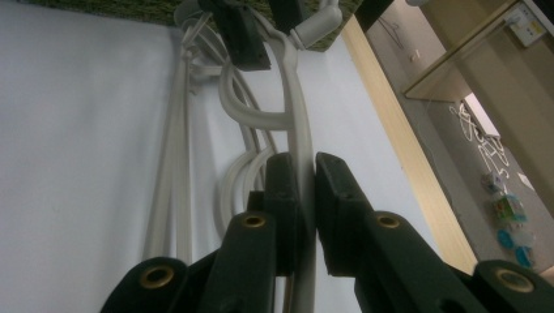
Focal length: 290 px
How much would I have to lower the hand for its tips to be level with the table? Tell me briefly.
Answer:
To bring its tips level with the table, the hand must descend 16.0 cm.
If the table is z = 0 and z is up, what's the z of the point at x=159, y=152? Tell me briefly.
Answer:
Measured up from the table, the point at x=159, y=152 is at 0.0 cm.
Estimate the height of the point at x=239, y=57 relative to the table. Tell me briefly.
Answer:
Relative to the table, the height of the point at x=239, y=57 is 13.0 cm.
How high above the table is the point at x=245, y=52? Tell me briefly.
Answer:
Relative to the table, the height of the point at x=245, y=52 is 13.4 cm.
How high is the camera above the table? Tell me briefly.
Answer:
The camera is 24.9 cm above the table.
